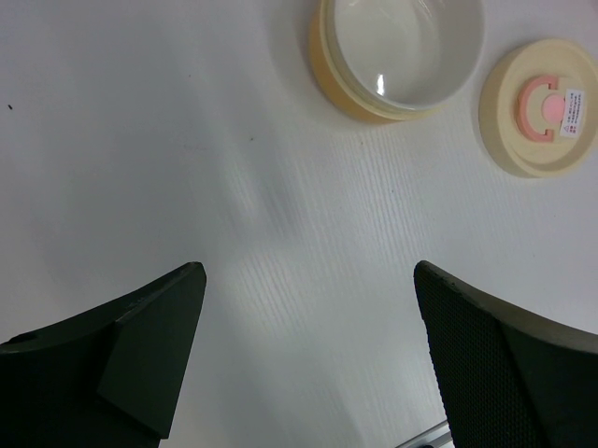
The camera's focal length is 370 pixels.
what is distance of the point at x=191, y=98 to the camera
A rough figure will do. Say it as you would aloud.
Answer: Twenty-five centimetres
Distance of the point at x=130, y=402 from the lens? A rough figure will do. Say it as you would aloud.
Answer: Nine centimetres
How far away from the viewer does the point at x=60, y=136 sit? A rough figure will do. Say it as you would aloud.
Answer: Twenty-three centimetres
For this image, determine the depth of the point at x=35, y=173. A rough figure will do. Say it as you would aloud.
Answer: Twenty-three centimetres
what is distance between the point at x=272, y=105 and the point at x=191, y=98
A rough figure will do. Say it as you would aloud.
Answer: Six centimetres
